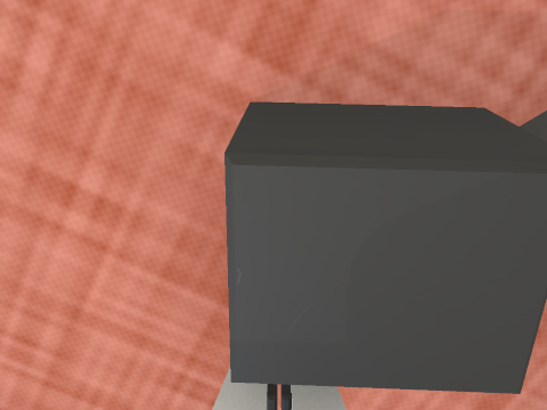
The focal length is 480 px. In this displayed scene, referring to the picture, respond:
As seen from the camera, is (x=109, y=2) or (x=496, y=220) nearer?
(x=496, y=220)

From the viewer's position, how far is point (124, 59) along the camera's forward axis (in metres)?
0.096

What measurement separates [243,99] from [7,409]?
110 mm

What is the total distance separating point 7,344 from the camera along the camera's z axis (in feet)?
0.410

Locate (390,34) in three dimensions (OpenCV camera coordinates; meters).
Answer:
(0.022, -0.033, 0.091)

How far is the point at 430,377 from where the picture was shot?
0.243ft

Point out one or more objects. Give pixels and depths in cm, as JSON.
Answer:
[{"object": "block", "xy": [390, 245], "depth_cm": 6.6}]

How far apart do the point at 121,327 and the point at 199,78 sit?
0.066 m

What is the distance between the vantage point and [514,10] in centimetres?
8.9

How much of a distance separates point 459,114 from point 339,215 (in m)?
0.039

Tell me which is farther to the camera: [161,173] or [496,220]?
[161,173]

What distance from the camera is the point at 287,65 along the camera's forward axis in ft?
0.310

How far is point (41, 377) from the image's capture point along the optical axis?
129 mm

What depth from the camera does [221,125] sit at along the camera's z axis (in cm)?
10.0

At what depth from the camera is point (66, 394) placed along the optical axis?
13.1cm

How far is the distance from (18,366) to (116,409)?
0.093ft

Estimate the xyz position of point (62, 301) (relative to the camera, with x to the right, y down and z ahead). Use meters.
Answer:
(-0.052, 0.024, 0.119)
